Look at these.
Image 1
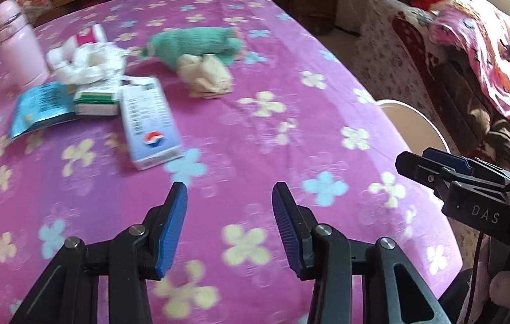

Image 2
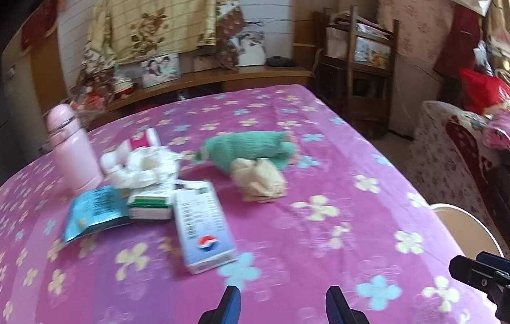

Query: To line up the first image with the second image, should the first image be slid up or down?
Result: Down.
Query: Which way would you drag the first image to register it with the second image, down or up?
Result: Down.
